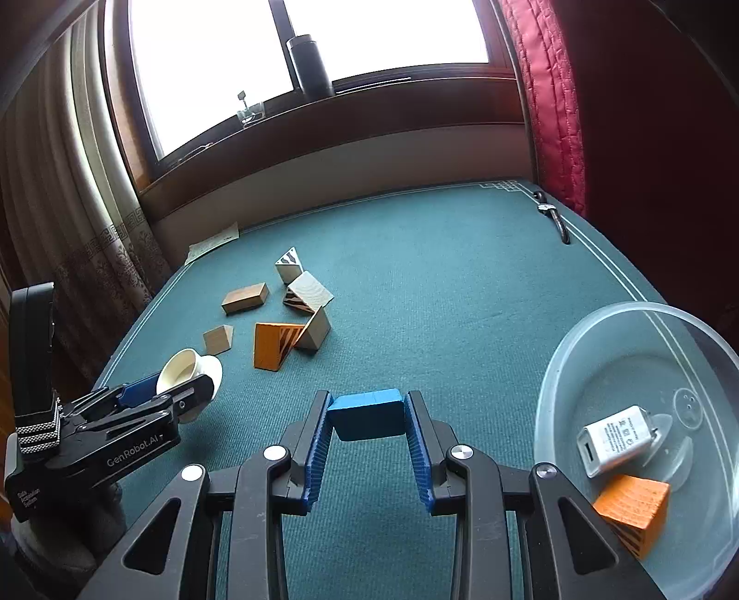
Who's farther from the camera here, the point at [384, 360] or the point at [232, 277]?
the point at [232, 277]
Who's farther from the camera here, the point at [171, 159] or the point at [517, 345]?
the point at [171, 159]
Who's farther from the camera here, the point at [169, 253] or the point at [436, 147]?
the point at [169, 253]
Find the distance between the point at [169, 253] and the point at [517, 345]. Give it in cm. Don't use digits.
ninety-one centimetres
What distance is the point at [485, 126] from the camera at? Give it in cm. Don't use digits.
forty-six centimetres
